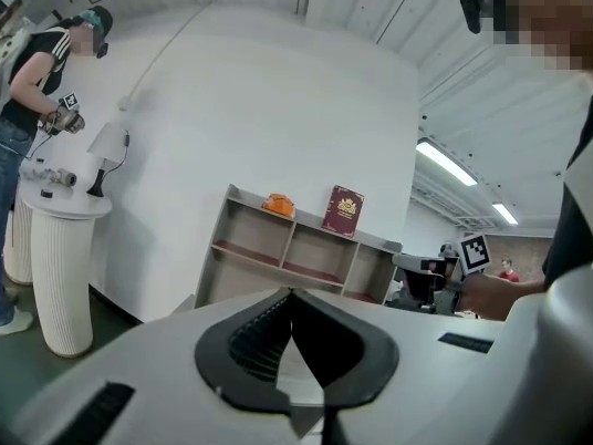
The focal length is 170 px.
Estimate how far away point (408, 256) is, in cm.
28.2
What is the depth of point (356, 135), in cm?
89.2
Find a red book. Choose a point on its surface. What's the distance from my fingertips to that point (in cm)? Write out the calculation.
Where the fingertips would meet: pixel (299, 283), depth ≈ 11.0 cm
Red book: pixel (345, 211), depth ≈ 80.0 cm
Ahead = object depth - fingertip depth = 80.0 - 11.0 = 69.0 cm
Right of the fingertips ≈ 27.9 cm
Down from the fingertips ≈ -2.4 cm
Total distance = sqrt(ahead^2 + right^2 + down^2) = sqrt(69.0^2 + 27.9^2 + (-2.4)^2) = 74.5 cm
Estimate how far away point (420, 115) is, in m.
1.547
